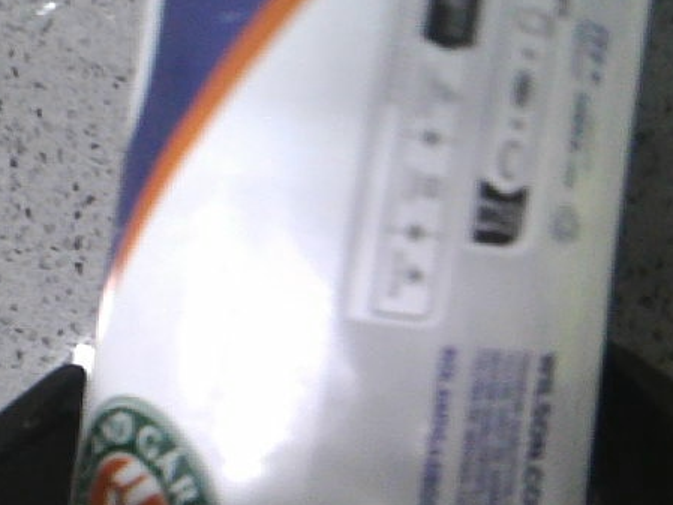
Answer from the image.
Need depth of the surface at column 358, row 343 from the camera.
Roughly 75 mm.
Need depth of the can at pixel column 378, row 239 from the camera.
Roughly 75 mm.
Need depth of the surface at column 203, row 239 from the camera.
Roughly 77 mm.
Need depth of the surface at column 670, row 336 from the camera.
Roughly 141 mm.
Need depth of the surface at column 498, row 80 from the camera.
Roughly 77 mm.
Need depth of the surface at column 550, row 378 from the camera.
Roughly 82 mm.
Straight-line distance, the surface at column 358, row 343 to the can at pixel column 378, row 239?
Roughly 11 mm.
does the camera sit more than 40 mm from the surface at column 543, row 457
Yes.
